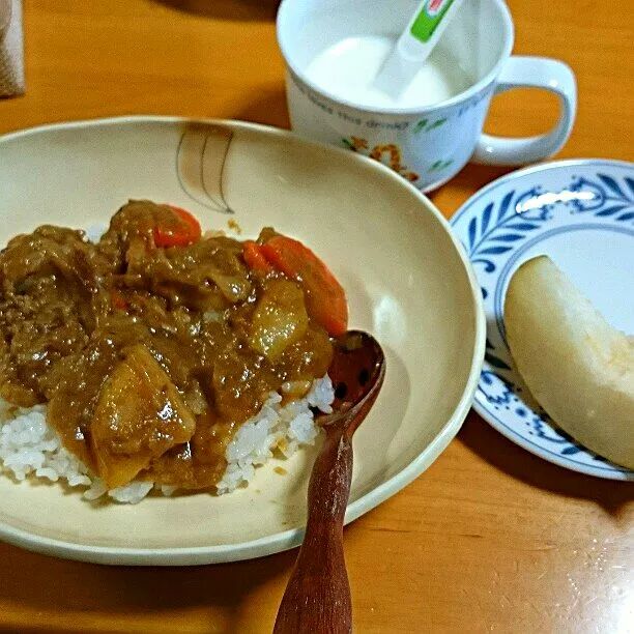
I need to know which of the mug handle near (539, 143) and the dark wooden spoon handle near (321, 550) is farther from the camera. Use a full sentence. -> In terms of distance to the camera, between the mug handle near (539, 143) and the dark wooden spoon handle near (321, 550) the larger belongs to the mug handle.
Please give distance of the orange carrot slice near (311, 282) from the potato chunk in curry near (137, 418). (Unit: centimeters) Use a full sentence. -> The segment joining the orange carrot slice near (311, 282) and the potato chunk in curry near (137, 418) has a length of 8.2 cm.
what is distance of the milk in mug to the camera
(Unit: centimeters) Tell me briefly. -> The milk in mug sits 42.8 cm from the camera.
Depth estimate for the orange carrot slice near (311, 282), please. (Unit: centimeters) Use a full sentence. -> The orange carrot slice near (311, 282) has a depth from the camera of 38.2 cm.
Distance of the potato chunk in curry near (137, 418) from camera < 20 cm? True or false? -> False.
